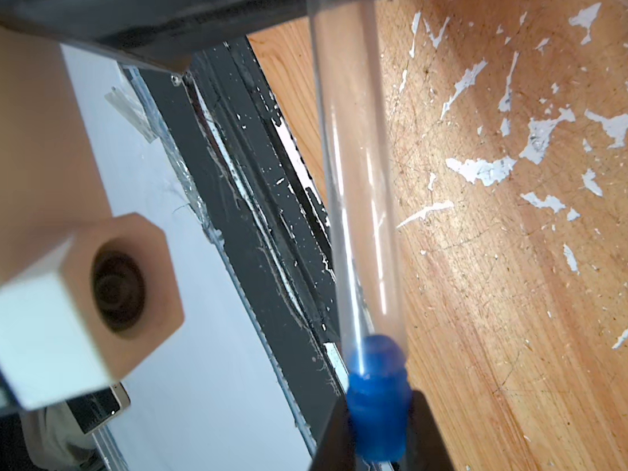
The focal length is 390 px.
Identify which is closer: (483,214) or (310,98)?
(483,214)

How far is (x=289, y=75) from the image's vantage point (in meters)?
0.26

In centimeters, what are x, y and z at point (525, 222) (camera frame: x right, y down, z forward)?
(11.9, -0.6, 19.9)

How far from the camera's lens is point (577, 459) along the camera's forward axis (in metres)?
0.23

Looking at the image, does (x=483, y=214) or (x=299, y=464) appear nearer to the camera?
(x=483, y=214)

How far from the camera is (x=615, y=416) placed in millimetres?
203

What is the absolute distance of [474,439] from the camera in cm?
26.6

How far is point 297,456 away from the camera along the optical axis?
0.39 m

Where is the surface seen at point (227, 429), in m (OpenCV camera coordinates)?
(-0.084, 0.186, 0.446)

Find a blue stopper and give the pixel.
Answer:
[377,388]

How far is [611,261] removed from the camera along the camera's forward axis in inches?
7.07

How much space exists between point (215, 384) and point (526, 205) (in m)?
0.35

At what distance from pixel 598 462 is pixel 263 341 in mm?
264

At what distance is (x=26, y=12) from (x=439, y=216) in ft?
0.67

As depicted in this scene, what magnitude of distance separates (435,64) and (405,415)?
0.18 metres

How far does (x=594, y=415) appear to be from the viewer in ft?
0.69

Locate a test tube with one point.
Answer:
(357, 168)

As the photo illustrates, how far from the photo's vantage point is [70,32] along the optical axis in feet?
0.25

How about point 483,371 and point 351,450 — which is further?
point 483,371
